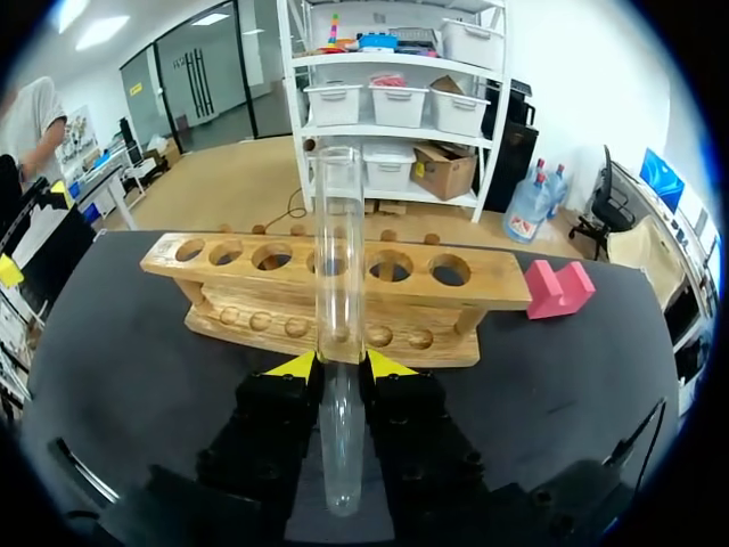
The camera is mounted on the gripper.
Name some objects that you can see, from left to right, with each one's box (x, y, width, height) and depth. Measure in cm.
- wooden test tube rack: [140, 234, 391, 134], 10.3 cm
- cardboard box: [162, 139, 19, 29], 257.8 cm
- white storage shelf: [302, 119, 190, 30], 111.4 cm
- white plastic bin: [304, 84, 58, 42], 103.8 cm
- white plastic bin: [363, 142, 53, 48], 127.4 cm
- white plastic bin: [369, 84, 59, 44], 99.8 cm
- cardboard box: [411, 144, 65, 57], 120.9 cm
- white plastic bin: [431, 89, 59, 48], 96.3 cm
- large blue water bottle: [503, 170, 48, 73], 112.3 cm

